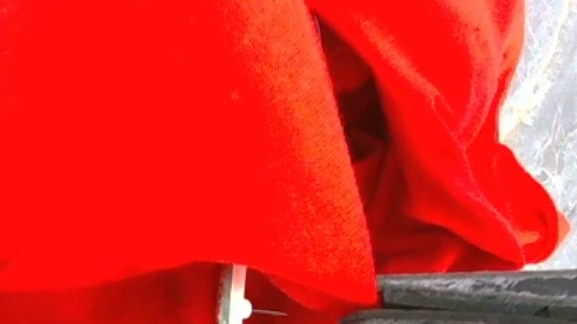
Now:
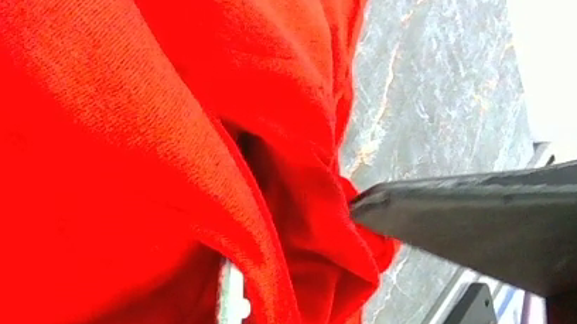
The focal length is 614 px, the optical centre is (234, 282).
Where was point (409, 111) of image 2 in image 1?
out of view
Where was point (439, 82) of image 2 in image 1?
out of view
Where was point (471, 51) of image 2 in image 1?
out of view
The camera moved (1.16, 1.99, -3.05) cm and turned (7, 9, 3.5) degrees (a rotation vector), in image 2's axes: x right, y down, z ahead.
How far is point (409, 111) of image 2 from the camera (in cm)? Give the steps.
In image 1: out of view, so can't triangulate
Estimated depth ≈ 35.9 cm
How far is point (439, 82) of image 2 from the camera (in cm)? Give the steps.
In image 1: out of view, so can't triangulate
Estimated depth ≈ 38.7 cm
